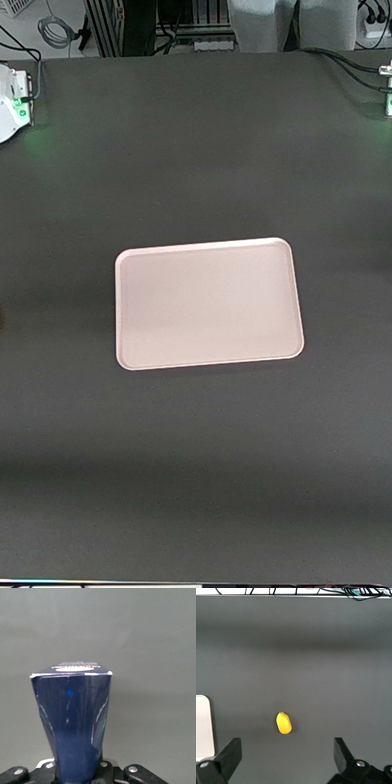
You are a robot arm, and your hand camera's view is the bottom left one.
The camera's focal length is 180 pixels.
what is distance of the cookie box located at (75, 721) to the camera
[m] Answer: 0.093 m.
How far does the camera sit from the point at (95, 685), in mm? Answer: 88 mm.
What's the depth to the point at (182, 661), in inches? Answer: 14.4 in.
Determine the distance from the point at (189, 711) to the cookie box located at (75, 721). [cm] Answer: 37.1 cm.
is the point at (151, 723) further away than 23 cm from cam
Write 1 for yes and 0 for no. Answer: 1
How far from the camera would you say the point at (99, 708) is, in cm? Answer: 9.4 cm.
